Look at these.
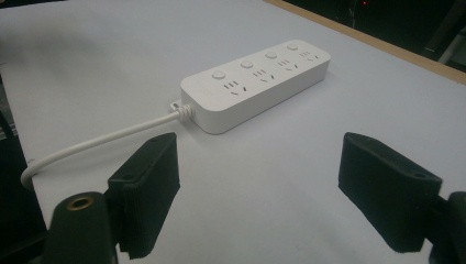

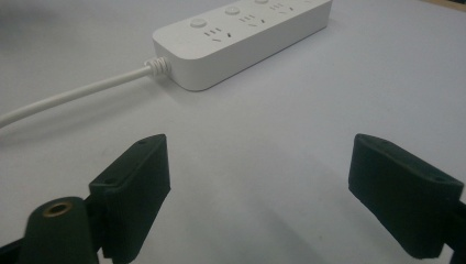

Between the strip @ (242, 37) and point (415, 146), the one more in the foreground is point (415, 146).
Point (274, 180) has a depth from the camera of 15 centimeters.
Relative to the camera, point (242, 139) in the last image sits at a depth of 17 centimeters.
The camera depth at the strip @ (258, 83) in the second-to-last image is 26 centimeters.
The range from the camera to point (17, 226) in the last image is 12 centimeters.
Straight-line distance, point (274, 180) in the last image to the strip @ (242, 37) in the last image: 12 centimeters.
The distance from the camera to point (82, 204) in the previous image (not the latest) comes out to 6 centimeters.
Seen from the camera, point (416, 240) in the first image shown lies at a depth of 7 centimeters.
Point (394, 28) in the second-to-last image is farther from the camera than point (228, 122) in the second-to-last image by 164 centimeters.
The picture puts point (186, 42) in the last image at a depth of 20 centimeters.
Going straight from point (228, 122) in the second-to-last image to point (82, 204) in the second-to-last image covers 18 centimeters.
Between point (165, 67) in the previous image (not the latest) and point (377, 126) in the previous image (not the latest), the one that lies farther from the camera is point (165, 67) in the previous image (not the latest).
